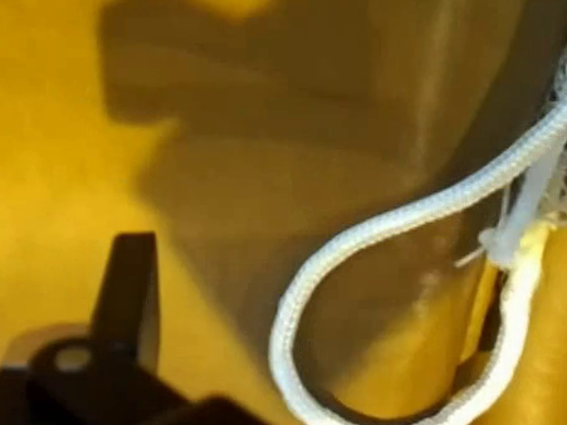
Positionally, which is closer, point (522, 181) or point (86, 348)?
point (86, 348)

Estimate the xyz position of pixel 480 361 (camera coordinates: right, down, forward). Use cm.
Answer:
(5.4, 4.1, 25.9)

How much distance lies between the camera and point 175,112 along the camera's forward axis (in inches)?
9.40

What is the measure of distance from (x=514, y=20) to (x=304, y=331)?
0.099 meters

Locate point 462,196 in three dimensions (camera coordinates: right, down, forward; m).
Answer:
(0.044, -0.004, 0.229)

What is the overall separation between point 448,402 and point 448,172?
0.066 m

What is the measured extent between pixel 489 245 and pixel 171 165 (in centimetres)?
8.6

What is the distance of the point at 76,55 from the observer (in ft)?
0.768

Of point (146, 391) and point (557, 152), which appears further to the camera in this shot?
point (557, 152)

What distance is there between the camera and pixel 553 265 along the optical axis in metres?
0.249

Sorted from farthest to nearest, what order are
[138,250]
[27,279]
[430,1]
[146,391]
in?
[27,279], [430,1], [138,250], [146,391]

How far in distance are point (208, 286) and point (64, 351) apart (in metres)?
0.140

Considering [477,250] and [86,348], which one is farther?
[477,250]

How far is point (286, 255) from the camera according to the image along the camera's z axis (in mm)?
253

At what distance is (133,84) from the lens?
0.236m

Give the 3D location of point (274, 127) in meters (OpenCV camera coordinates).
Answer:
(-0.002, -0.022, 0.238)

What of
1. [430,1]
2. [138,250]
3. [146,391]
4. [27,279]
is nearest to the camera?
[146,391]

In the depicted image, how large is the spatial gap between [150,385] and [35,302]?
0.522 ft

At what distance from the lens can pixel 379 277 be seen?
0.820ft

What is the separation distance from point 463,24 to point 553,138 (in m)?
0.035

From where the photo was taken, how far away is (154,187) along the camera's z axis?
0.248m

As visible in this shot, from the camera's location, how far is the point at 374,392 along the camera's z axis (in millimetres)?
259

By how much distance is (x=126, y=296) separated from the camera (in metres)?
0.132
